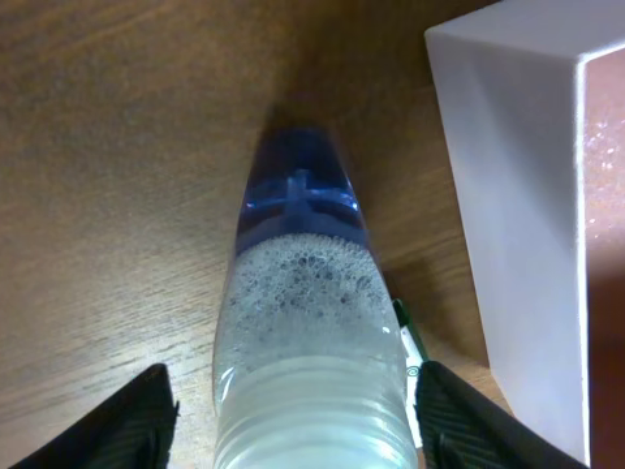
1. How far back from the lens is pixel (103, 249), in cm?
20.1 cm
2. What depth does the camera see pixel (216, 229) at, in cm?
19.8 cm
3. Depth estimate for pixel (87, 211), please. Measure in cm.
19.1 cm
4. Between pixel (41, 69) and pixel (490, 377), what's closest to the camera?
pixel (41, 69)
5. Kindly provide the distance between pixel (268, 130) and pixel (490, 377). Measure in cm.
19.0 cm
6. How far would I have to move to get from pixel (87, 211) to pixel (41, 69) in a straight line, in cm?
6.2 cm
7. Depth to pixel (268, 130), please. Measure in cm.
17.7 cm
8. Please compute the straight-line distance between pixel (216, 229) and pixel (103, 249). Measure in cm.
5.7 cm
